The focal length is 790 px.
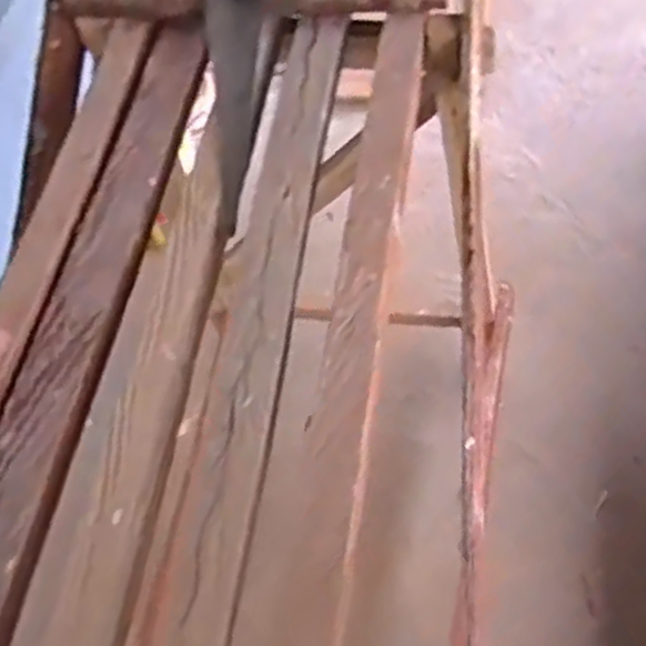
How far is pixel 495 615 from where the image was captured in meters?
1.484

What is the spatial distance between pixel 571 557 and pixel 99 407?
3.608 ft

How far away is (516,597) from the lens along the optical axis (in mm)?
1492

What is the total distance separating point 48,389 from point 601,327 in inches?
53.24

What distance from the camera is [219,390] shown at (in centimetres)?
70.4

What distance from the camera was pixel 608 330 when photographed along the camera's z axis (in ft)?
5.813

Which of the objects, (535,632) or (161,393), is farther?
(535,632)

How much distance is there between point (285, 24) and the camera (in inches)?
41.23

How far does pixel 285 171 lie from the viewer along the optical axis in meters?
0.856

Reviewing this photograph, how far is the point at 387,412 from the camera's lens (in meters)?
1.650

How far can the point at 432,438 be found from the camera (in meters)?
1.635

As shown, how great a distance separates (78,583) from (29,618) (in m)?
0.042

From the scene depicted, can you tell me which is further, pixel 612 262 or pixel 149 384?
pixel 612 262

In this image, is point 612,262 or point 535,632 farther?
point 612,262

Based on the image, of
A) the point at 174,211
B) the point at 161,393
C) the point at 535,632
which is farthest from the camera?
the point at 535,632

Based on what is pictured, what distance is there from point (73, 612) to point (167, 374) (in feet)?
0.705

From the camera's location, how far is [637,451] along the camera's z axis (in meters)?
1.589

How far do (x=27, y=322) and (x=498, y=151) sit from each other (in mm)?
1598

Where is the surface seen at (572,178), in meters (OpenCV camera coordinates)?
(0.677, -0.387, 2.090)

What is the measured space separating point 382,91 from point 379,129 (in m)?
0.074

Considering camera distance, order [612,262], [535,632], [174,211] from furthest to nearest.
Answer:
1. [612,262]
2. [535,632]
3. [174,211]

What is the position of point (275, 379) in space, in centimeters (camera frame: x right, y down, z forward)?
(-3.6, 5.2, 71.2)

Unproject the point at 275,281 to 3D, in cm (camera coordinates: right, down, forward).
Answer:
(-3.7, -3.6, 77.2)
